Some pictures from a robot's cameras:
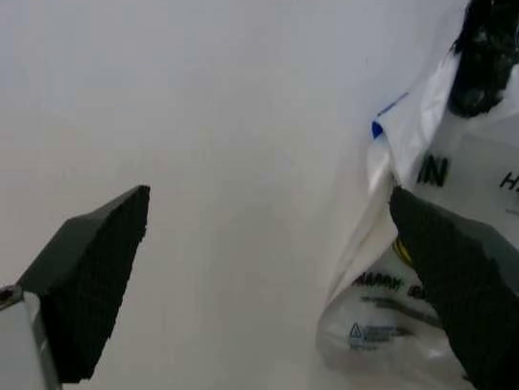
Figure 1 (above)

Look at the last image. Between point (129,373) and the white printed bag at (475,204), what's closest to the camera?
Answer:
The white printed bag at (475,204).
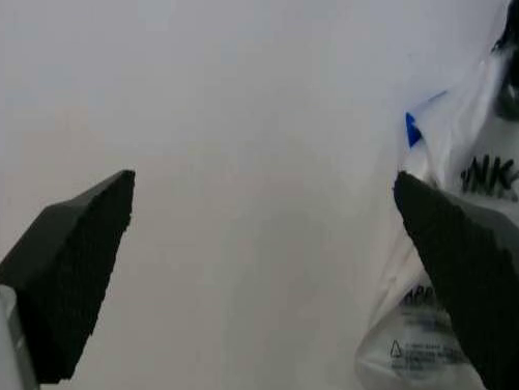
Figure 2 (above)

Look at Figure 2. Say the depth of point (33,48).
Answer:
Approximately 48.3 centimeters.
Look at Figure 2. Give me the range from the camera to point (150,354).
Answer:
Approximately 55.8 centimeters.
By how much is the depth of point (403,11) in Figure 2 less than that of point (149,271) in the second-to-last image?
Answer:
7.1 centimeters.
